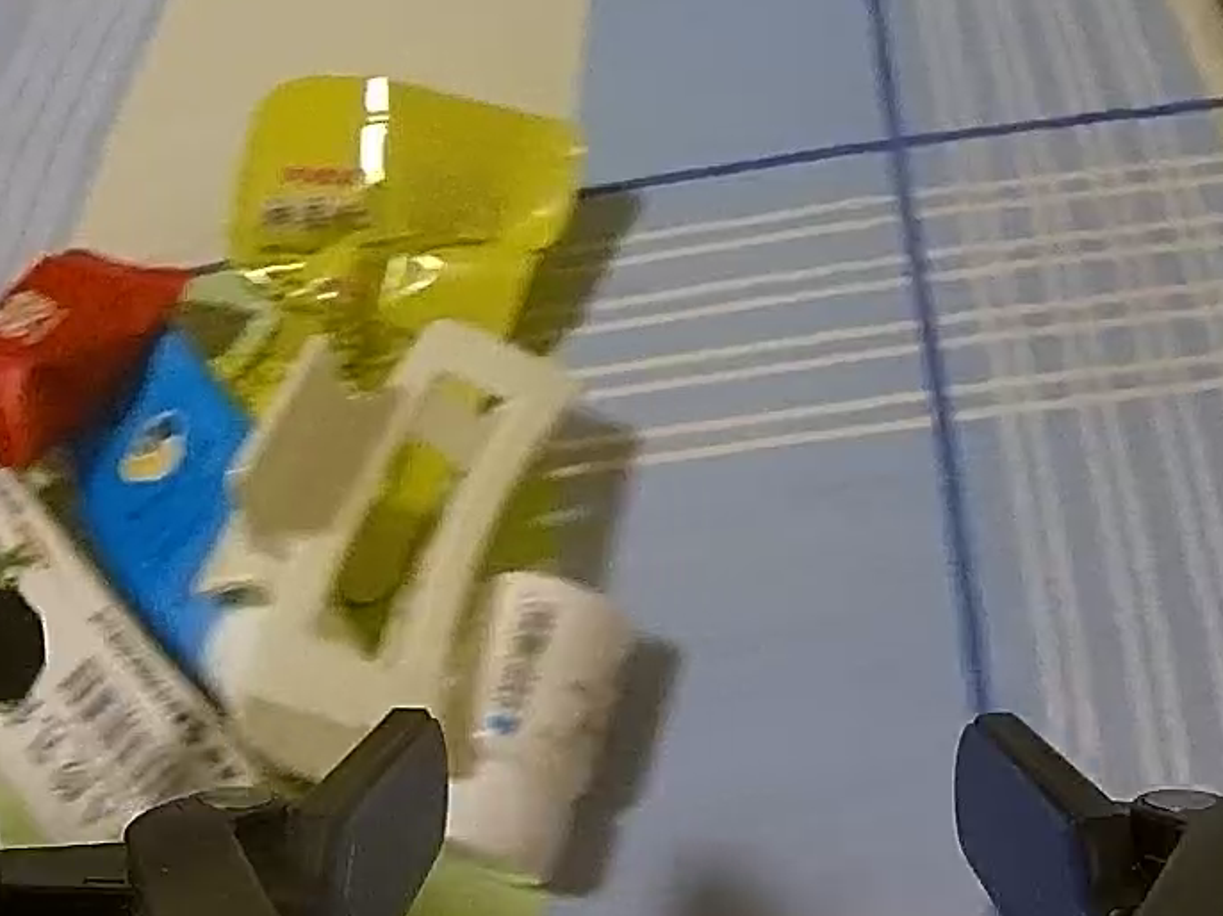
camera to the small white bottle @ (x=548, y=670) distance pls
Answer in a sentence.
That's 212 mm.

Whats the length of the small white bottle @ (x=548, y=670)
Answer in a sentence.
I make the small white bottle @ (x=548, y=670) about 49 mm.

